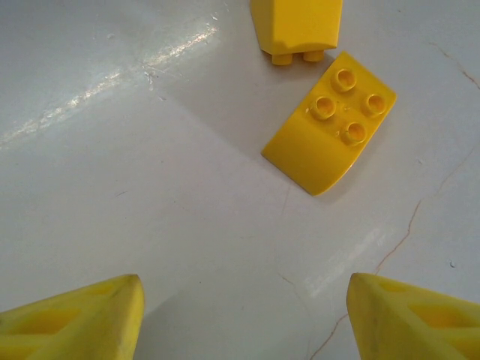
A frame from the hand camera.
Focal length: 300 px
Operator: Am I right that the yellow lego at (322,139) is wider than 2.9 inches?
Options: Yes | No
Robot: No
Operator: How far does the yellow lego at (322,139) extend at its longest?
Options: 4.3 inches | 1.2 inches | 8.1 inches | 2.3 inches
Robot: 2.3 inches
